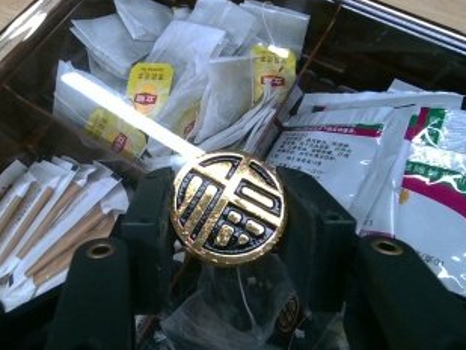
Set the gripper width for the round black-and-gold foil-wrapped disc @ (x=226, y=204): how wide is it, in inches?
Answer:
1.2in
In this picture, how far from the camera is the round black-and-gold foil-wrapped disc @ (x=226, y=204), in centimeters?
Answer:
8.7cm
